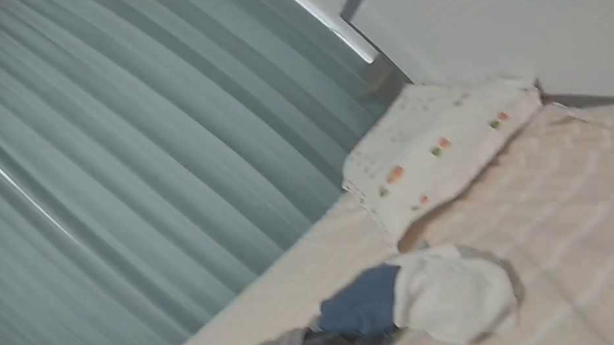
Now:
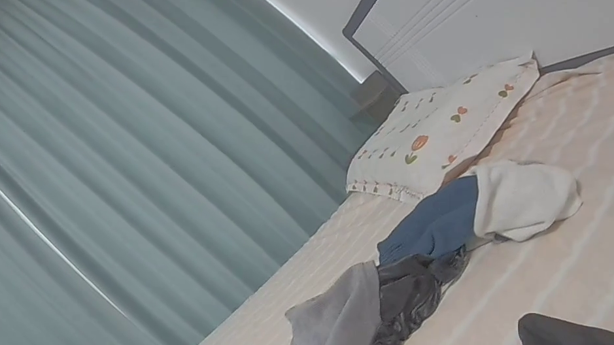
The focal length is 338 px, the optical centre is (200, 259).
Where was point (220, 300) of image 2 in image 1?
[223, 282]
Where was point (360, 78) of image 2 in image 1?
[367, 58]
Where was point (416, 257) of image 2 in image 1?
[343, 332]
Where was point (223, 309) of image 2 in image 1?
[226, 291]
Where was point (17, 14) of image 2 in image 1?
[10, 7]
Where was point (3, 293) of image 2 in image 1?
[28, 276]
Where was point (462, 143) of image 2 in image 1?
[439, 182]
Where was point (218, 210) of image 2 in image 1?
[221, 197]
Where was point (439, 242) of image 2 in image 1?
[365, 322]
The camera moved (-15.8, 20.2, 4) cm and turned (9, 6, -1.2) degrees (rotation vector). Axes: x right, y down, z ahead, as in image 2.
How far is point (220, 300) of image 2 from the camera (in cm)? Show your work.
Same point in image 1: (223, 282)
Lens distortion: small
Without the rotation = (223, 282) rotated by (-9, -6, 1.2) degrees = (187, 336)
Disparity in y = 336 - 300 = 36 px
Pixels from centre = 336 - 259 = 77 px
Depth = (focal length * move down - pixels from centre * move ahead) / disparity = (338 * 20.2 - 77 * 4) / 36 = (6827.6 - 308) / 36 = 6519.6 / 36 = 181.1 cm
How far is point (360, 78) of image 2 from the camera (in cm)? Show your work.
Same point in image 1: (367, 58)
Lens distortion: too large to triangulate
Depth by eye: about 138.7 cm
